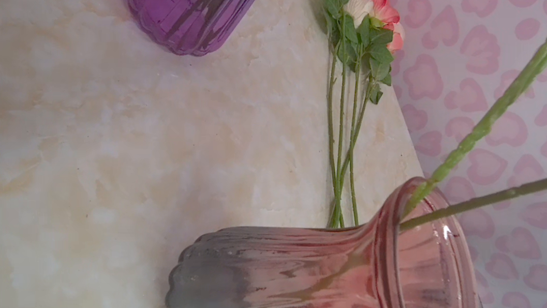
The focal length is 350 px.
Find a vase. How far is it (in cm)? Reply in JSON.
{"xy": [270, 290], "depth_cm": 22.3}
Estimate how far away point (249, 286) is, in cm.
23.2
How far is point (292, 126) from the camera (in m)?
0.457
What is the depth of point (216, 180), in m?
0.352
